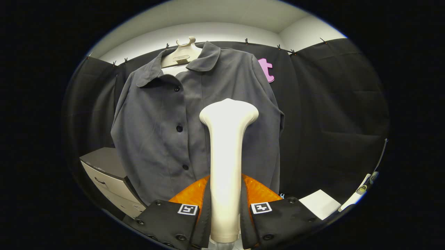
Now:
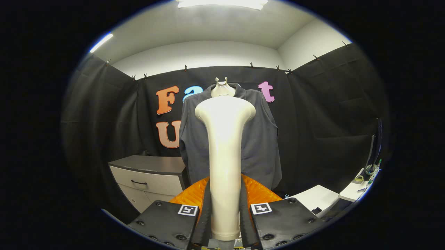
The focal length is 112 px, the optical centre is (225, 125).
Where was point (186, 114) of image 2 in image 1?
[127, 88]
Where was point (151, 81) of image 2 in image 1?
[131, 64]
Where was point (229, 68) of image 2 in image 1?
[219, 44]
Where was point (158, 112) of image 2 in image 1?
hidden
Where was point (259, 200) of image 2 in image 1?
on the gripper
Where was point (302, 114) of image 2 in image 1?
[308, 100]
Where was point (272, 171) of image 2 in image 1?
hidden
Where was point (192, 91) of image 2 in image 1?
hidden
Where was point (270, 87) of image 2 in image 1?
[269, 65]
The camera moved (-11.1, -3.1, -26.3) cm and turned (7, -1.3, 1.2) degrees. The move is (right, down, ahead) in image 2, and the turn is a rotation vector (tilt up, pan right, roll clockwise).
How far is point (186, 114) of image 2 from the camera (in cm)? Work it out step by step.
Same point in image 1: (127, 88)
Lens distortion: too large to triangulate
Depth by eye ≈ 49.6 cm
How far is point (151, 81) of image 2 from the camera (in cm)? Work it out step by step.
Same point in image 1: (131, 64)
Lens distortion: too large to triangulate
Depth by eye ≈ 108.1 cm
